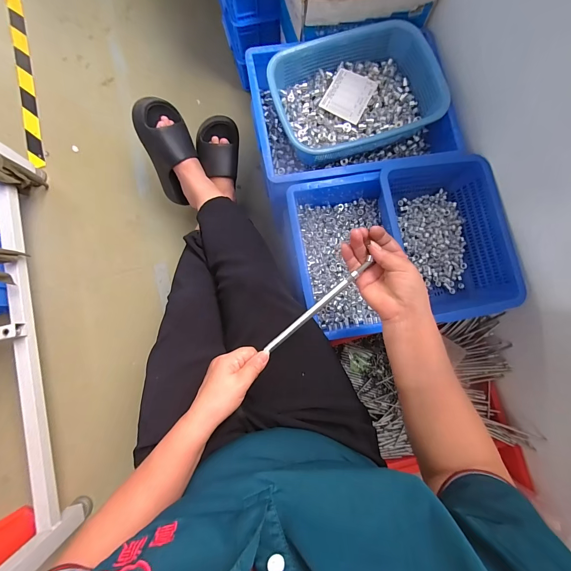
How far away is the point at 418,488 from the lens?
8.28 inches

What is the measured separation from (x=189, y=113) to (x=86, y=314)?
70.8 centimetres

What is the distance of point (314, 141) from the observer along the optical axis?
604 mm

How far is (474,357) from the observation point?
2.183ft

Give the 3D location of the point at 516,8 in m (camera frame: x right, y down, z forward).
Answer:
(0.418, -0.502, 0.516)

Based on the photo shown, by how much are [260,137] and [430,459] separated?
1.964ft

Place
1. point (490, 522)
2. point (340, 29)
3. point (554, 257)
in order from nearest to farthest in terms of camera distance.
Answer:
point (490, 522)
point (554, 257)
point (340, 29)

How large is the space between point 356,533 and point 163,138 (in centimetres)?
75.3

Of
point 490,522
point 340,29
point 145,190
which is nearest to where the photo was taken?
point 490,522

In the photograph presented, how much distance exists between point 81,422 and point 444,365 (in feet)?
3.013

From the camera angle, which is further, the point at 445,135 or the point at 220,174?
the point at 220,174

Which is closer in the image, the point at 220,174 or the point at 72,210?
the point at 220,174

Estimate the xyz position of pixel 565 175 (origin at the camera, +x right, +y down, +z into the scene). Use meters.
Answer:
(0.486, -0.190, 0.495)

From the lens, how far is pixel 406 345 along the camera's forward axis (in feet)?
1.182

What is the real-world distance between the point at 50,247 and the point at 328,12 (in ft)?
3.137

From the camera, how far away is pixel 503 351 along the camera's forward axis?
0.654m

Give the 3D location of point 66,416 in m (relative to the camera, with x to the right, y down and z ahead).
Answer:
(-0.601, 0.360, 0.782)

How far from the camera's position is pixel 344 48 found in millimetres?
624

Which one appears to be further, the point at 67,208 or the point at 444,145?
the point at 67,208

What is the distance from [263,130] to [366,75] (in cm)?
28.8

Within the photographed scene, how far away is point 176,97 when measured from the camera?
0.926m

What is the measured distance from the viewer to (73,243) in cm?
88.6

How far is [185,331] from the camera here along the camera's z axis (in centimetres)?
47.4
